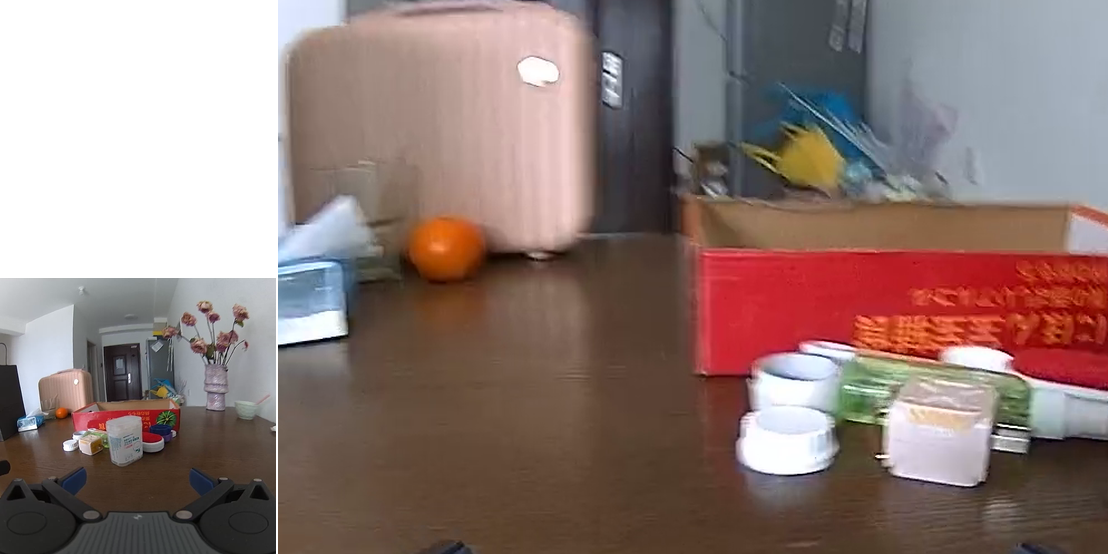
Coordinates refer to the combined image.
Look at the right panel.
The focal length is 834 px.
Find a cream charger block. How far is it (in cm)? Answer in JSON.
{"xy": [940, 443], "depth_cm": 32.0}
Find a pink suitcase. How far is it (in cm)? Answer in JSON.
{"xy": [445, 120], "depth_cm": 68.8}
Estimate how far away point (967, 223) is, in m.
0.649
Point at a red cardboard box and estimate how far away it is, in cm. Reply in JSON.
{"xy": [946, 293], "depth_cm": 43.8}
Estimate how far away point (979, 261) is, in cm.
43.4
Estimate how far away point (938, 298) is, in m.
0.439
